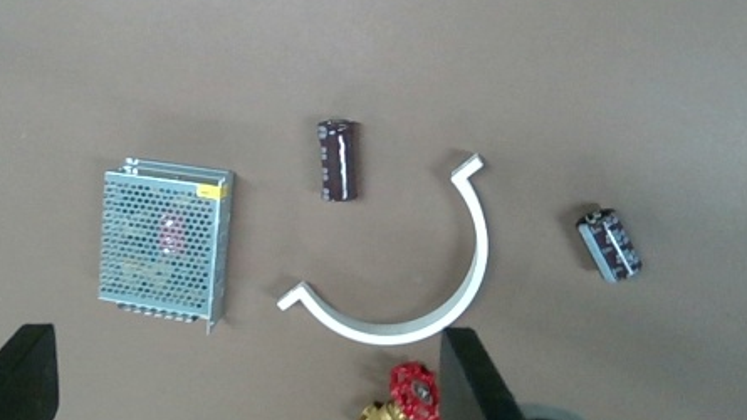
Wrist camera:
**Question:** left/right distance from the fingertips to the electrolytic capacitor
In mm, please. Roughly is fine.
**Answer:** About 47mm right, I think.

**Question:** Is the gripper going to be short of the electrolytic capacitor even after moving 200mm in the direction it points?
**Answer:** yes

